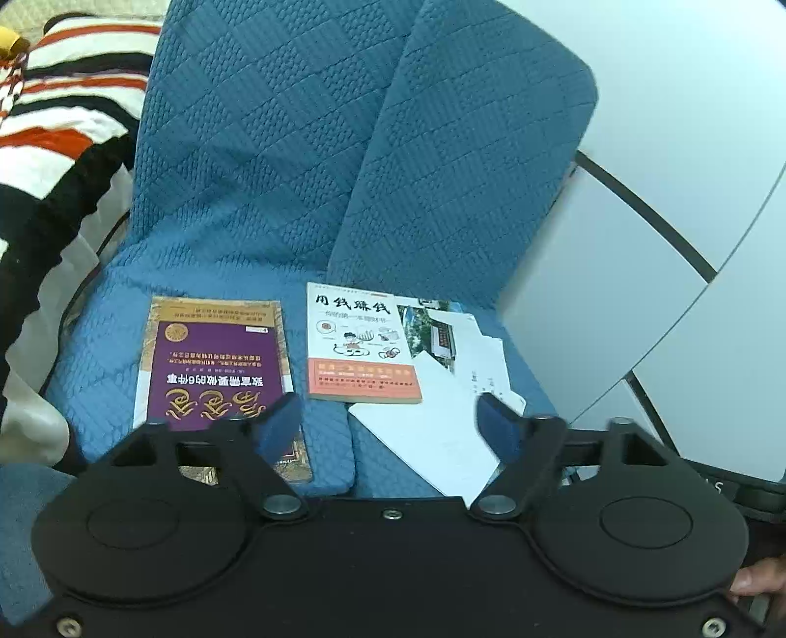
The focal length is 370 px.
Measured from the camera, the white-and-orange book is 53.4 centimetres away.
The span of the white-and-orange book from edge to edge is 15.2 centimetres.
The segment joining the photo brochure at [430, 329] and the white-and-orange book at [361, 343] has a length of 15.0 centimetres.
